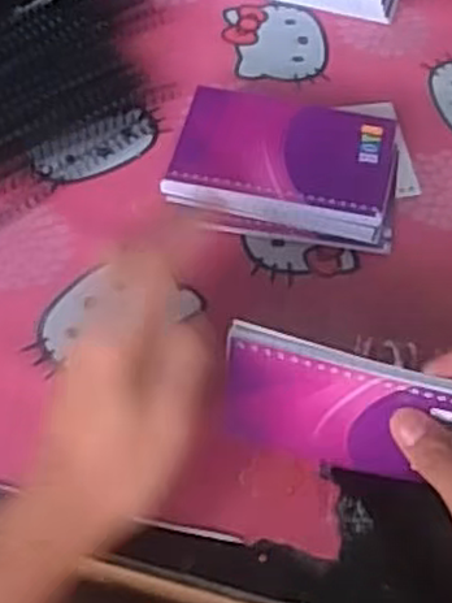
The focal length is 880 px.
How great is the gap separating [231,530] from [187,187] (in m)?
0.20

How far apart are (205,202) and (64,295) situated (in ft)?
0.32

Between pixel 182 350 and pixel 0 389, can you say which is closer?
pixel 182 350

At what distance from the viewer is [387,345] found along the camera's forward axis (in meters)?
0.50

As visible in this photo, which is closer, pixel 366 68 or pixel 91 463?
pixel 91 463

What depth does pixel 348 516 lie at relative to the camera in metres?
0.45

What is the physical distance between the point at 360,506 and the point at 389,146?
0.22 metres

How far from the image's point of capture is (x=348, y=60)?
24.04 inches

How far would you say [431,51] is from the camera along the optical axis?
61.7 cm

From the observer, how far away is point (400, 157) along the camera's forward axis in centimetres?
56.4

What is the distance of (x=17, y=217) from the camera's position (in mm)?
547

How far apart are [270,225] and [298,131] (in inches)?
2.50

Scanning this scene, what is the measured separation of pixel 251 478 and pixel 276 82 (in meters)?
0.28

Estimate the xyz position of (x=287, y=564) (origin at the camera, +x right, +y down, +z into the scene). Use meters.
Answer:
(0.031, 0.124, 0.442)

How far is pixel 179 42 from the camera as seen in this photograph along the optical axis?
2.023 feet

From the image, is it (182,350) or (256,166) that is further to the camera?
(256,166)

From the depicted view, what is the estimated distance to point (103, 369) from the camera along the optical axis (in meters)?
0.39

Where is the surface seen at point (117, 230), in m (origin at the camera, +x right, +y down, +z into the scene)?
(-0.065, -0.043, 0.538)

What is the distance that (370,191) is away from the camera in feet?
1.71

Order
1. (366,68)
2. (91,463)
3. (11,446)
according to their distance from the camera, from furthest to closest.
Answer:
(366,68) → (11,446) → (91,463)

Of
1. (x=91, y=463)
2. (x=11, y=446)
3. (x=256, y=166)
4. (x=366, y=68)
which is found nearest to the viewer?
(x=91, y=463)

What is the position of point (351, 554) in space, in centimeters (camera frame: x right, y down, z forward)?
(6.2, 12.1, 44.5)

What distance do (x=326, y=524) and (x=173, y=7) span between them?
0.39 meters
